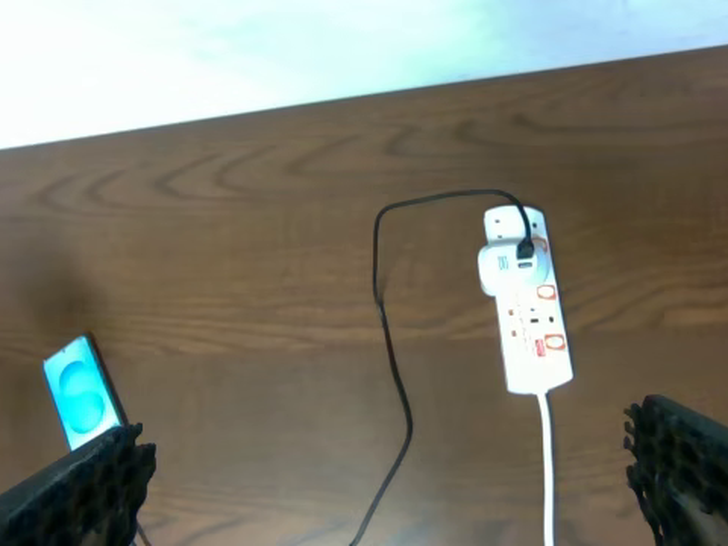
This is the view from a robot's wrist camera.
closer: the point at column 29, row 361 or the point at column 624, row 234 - the point at column 624, row 234
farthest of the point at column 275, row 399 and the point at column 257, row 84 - the point at column 257, row 84
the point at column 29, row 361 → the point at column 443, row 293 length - 54.8 cm
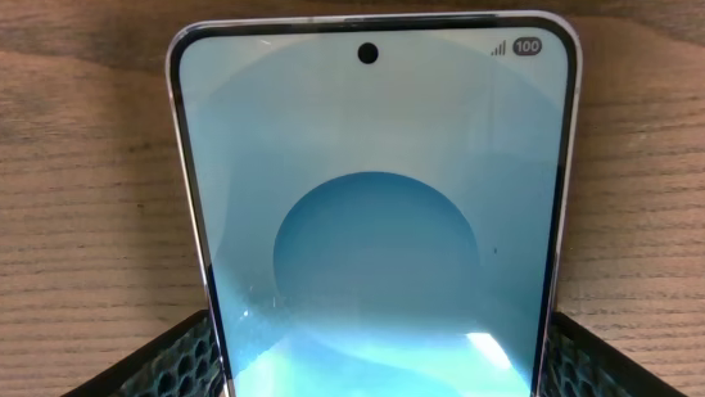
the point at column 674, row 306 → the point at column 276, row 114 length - 9.5 cm
